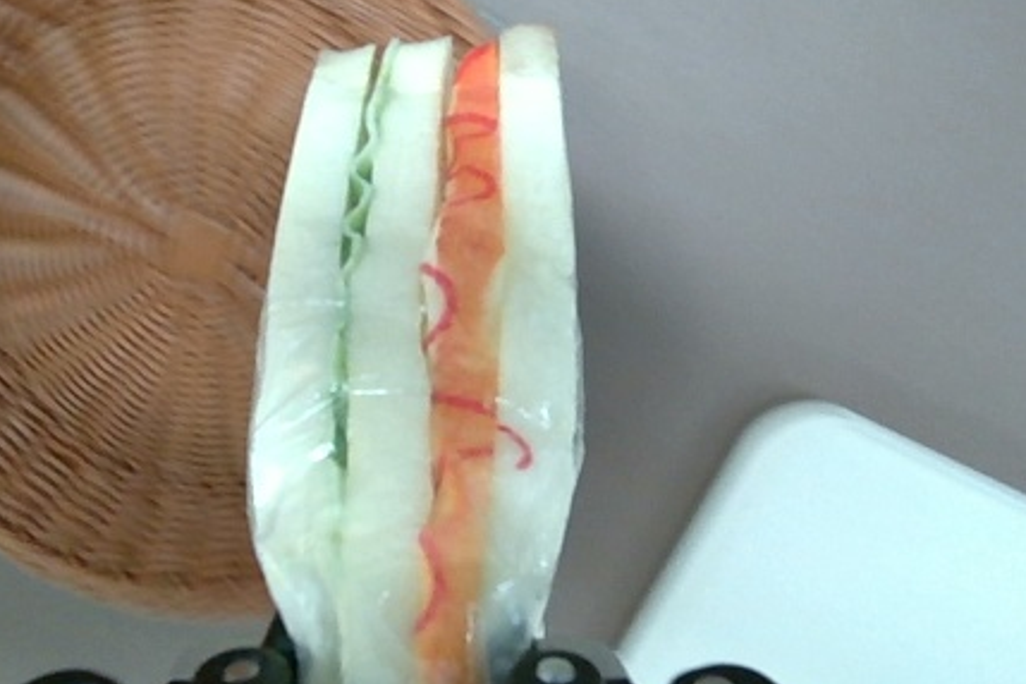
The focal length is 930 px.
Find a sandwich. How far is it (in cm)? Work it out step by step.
Pixel: (417, 405)
Edges: (249, 442), (582, 442)
Span in the image = 582 − 249 = 333 px
Actual span ≈ 4.7 cm
Distance from the camera = focal length × actual span ÷ span in the image = 930 × 4.7 ÷ 333 = 13.1 cm
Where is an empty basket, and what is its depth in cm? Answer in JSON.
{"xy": [22, 237], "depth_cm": 39.6}
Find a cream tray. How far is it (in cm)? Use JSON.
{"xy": [955, 620], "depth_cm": 41.9}
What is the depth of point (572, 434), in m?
0.13
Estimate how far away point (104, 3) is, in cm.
37.1
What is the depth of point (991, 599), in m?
0.41
